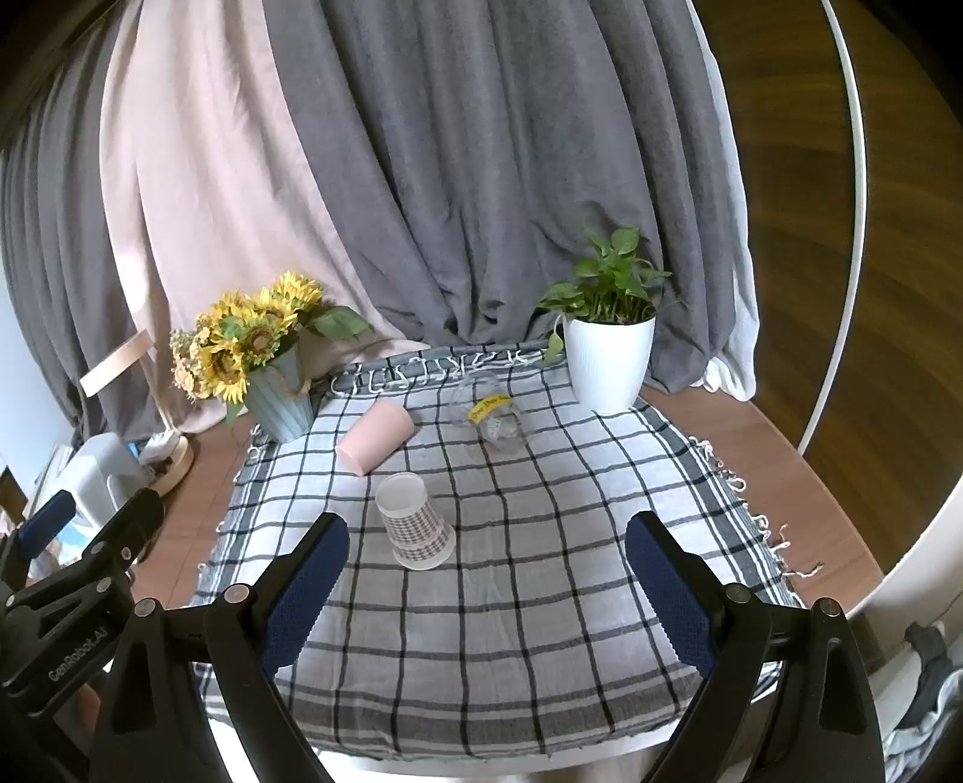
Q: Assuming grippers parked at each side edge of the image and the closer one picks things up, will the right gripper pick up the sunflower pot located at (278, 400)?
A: No
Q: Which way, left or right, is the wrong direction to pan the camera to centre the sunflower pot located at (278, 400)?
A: Right
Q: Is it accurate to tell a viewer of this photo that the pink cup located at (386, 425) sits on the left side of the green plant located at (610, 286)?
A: Yes
